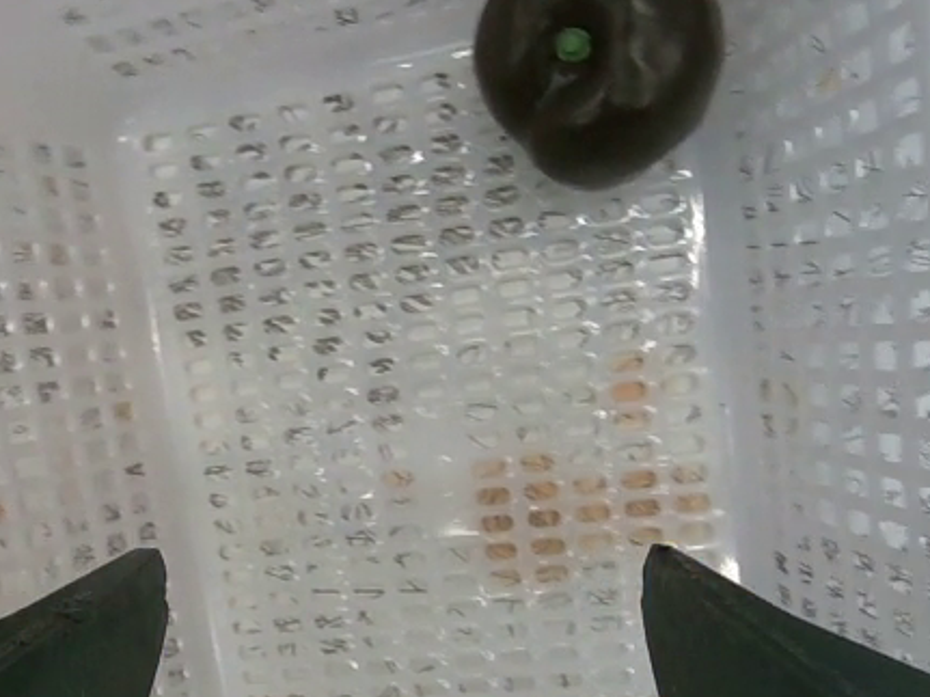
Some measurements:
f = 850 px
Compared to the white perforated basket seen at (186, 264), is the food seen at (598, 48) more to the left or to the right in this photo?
right
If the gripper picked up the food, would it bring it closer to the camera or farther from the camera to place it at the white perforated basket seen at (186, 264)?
farther
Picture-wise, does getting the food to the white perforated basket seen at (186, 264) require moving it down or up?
down
